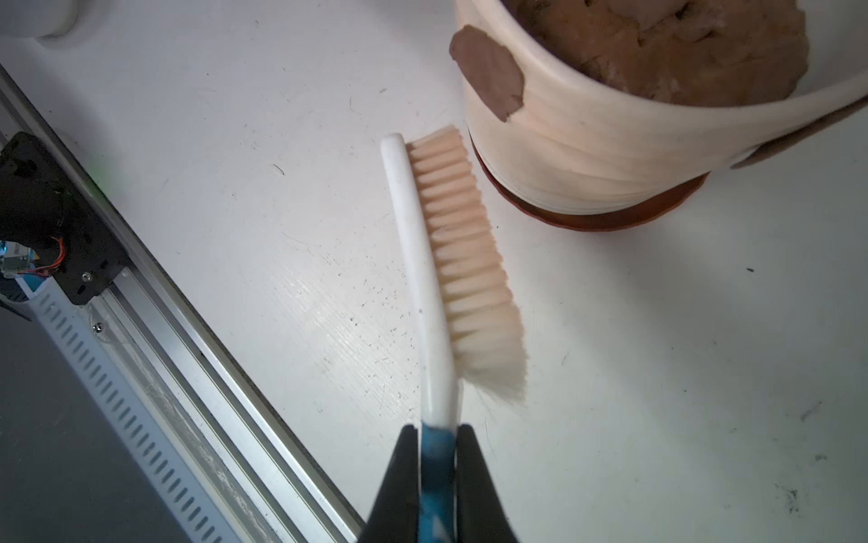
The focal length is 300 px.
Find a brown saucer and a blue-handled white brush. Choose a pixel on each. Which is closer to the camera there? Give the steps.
Brown saucer: pixel (646, 216), depth ≈ 24.3 cm
Blue-handled white brush: pixel (468, 319), depth ≈ 8.6 cm
Compare the depths: 8.6 < 24.3
Answer: blue-handled white brush
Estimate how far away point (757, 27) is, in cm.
16.3
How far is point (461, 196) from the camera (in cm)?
9.7
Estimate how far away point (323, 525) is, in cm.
28.6
